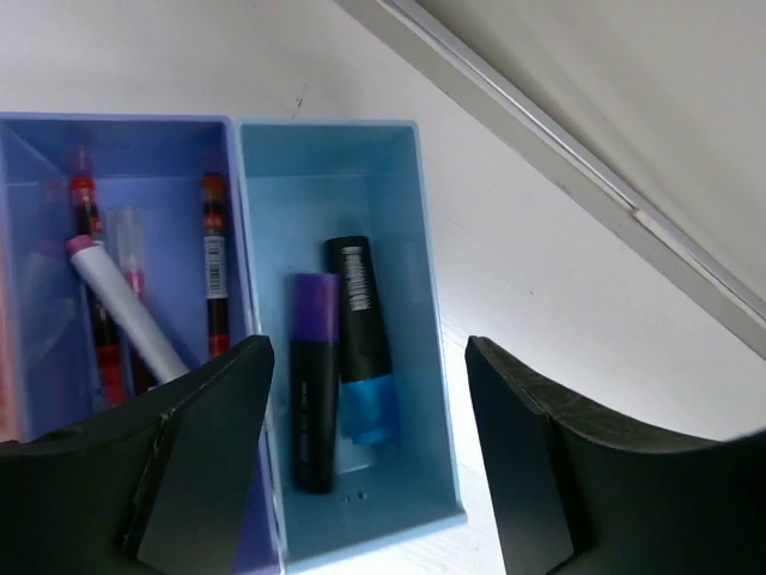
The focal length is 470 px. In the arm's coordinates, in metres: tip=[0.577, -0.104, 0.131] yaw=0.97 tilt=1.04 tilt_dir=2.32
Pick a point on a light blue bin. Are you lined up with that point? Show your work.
Light blue bin: at (413, 395)
Spot straight below the gripper: (316, 345)
Error right in the picture: about 0.043 m
Error up in the picture: about -0.025 m
Picture right, in the arm's axes = (cos(yaw), sin(yaw)) = (cos(0.97), sin(0.97)) = (0.565, 0.825)
Picture up, in the arm's axes = (-sin(yaw), cos(yaw)) = (-0.825, 0.565)
Move = error right * picture right + error up * picture up = 0.043 * (0.565, 0.825) + (-0.025) * (-0.825, 0.565) = (0.045, 0.021) m
Target = tip + move = (0.577, -0.104) + (0.045, 0.021) = (0.622, -0.083) m
Distance to move = sqrt(0.045^2 + 0.021^2) = 0.050 m
Lined up (within 0.02 m)? 0.050 >= 0.02, so no
